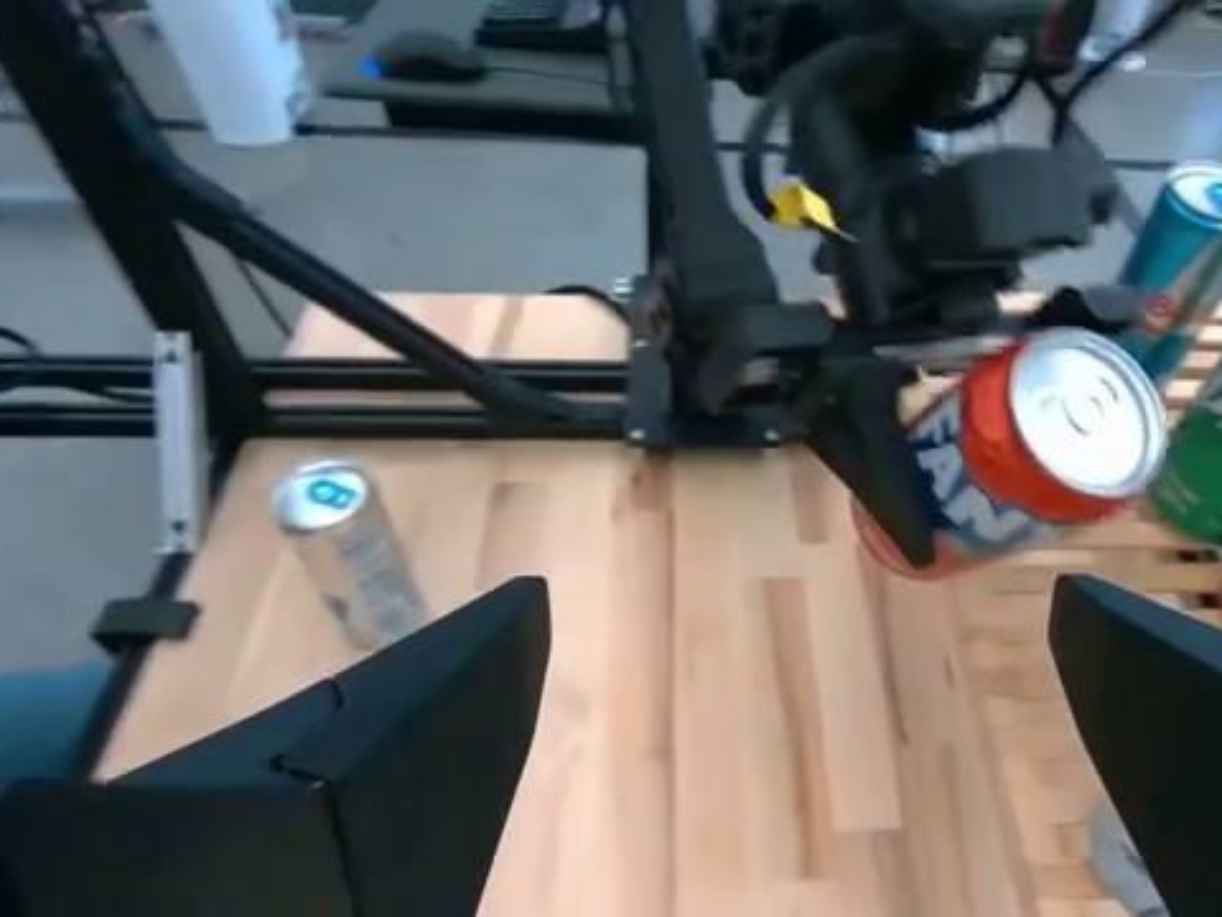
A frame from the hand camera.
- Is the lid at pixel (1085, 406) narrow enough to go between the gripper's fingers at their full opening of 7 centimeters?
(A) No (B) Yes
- B
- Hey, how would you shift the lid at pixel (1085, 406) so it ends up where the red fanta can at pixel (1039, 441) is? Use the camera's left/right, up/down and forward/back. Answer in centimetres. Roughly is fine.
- Left: 2 centimeters, down: 1 centimeter, back: 1 centimeter
